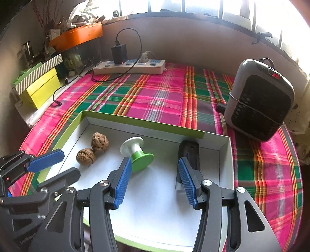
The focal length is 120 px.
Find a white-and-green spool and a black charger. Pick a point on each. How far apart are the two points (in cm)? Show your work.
White-and-green spool: pixel (136, 153), depth: about 13.7 cm
Black charger: pixel (119, 54), depth: about 32.3 cm
Offset across the image: about 29.0 cm
Depth offset = 32.3 - 13.7 = 18.6 cm
Distance = sqrt(offset across the image^2 + depth offset^2) = sqrt(29.0^2 + 18.6^2) = 34.5 cm
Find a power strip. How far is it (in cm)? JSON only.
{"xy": [128, 65], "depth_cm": 33.5}
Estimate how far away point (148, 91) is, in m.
0.269
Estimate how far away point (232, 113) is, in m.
0.166
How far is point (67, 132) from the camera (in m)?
0.155
